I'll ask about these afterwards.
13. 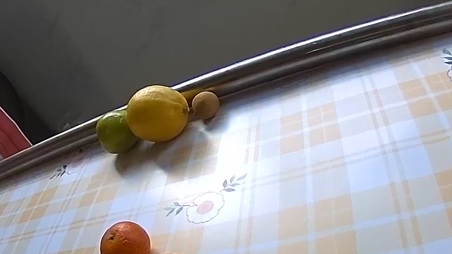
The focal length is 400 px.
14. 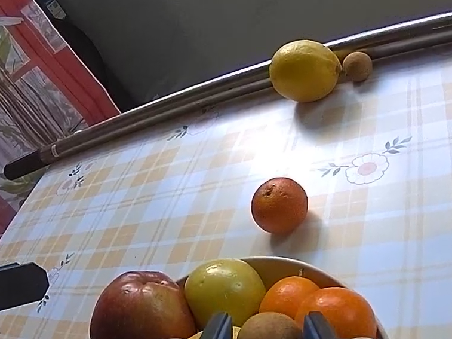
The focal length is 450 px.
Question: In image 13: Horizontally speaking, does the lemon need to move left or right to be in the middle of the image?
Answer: Right

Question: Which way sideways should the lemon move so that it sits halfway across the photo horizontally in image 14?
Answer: Left

